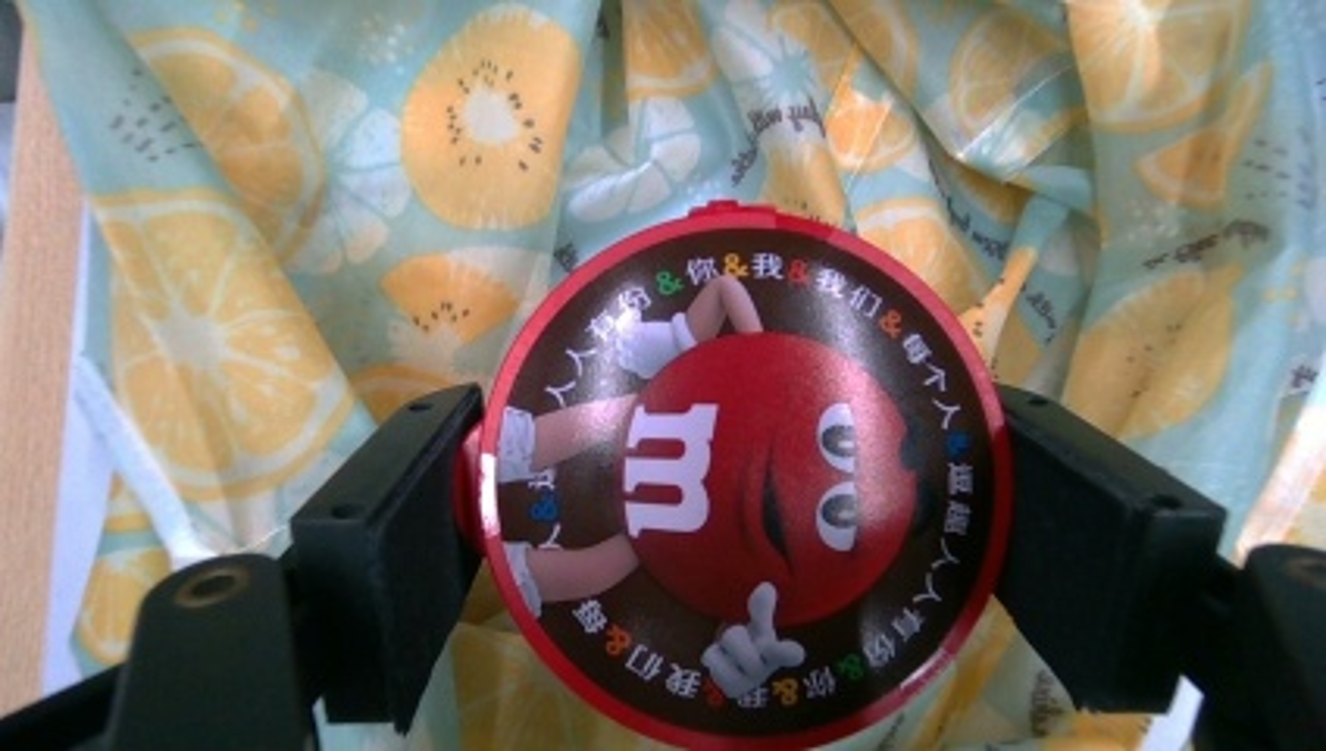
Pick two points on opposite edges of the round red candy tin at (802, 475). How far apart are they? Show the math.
Real size ~ 6.2 cm
Edges: (483, 475), (1008, 475)
Apparent size = 1008 - 483 = 525 px
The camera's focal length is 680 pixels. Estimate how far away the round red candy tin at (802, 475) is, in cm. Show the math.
Depth = focal length * real size / apparent size = 680 * 6.2 / 525 = 8.0 cm
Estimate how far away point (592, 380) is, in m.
0.079
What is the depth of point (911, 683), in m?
0.080
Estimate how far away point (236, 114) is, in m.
0.134
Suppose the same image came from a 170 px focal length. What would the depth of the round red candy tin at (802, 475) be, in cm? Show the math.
Depth = focal length * real size / apparent size = 170 * 6.2 / 525 = 2.0 cm
